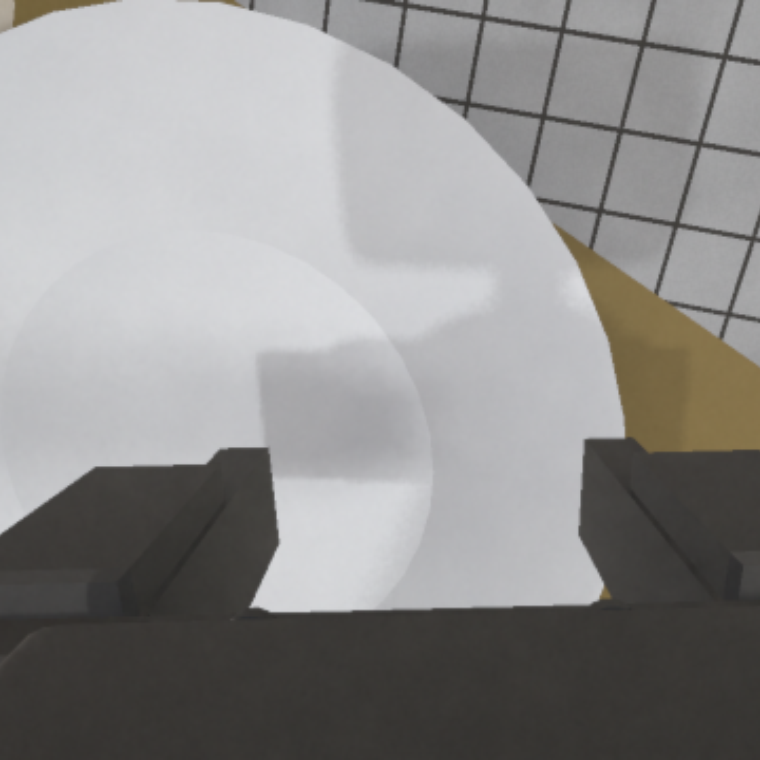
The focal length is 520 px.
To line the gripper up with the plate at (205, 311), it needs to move 5.9 centimeters to the left.
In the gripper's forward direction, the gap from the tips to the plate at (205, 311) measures 4.4 centimeters.
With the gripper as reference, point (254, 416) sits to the left.
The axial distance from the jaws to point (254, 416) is 4.2 centimeters.
